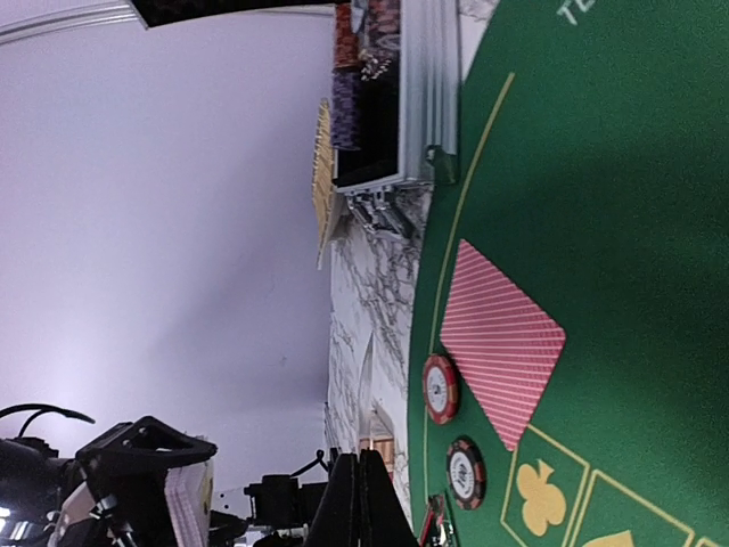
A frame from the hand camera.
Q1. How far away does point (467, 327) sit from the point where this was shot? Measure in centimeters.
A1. around 19.0 cm

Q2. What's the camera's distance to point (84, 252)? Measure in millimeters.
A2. around 571 mm

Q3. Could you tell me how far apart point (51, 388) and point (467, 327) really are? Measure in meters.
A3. around 0.817 m

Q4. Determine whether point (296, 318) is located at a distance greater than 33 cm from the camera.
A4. yes

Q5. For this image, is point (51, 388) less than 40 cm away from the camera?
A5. no

